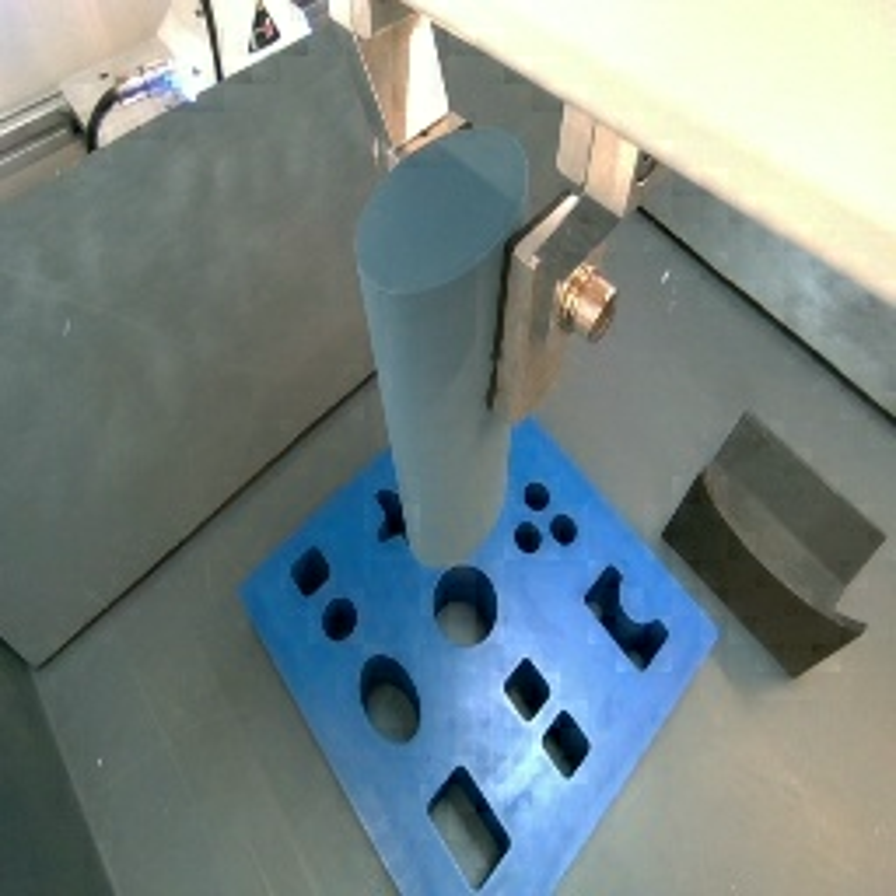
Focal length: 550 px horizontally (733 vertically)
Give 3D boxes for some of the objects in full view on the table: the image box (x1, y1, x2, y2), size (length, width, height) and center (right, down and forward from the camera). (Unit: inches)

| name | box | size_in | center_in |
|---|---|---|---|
| dark gray curved block | [665, 416, 886, 676] | [4.6, 4.5, 2.5] | [9.9, 1.8, 16.4] |

